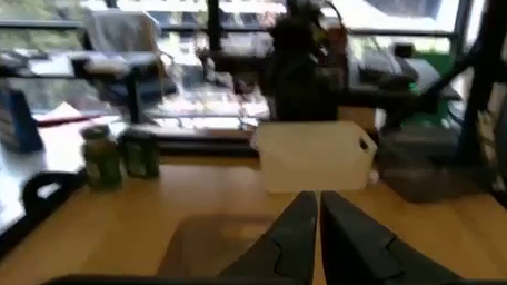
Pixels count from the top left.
Q: How long is the green-lidded jar at pixel (100, 153) physically? Answer in cm. Use a full sentence.
A: End to end, the green-lidded jar at pixel (100, 153) spans about 10.8 centimetres.
Q: How far off is the green-lidded jar at pixel (100, 153) from whoever took this picture? Answer in cm. Use a full sentence.
A: In this image, the depth of the green-lidded jar at pixel (100, 153) is roughly 58.0 centimetres.
Q: Measure the width of the green-lidded jar at pixel (100, 153) from the image. Answer in cm. Use a full sentence.
A: To grasp the green-lidded jar at pixel (100, 153), the gripper must open about 5.0 centimetres.
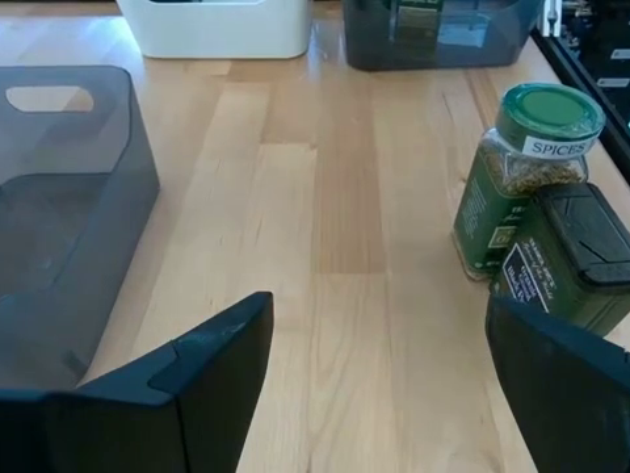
Q: How far off is the green lid at pixel (553, 118) from whoever took this picture? Answer in cm. Use a full sentence.
A: In this image, the depth of the green lid at pixel (553, 118) is roughly 18.8 centimetres.
Q: Measure the width of the green lid at pixel (553, 118) from the image. Answer in cm. Use a full sentence.
A: To grasp the green lid at pixel (553, 118), the gripper must open about 4.4 centimetres.
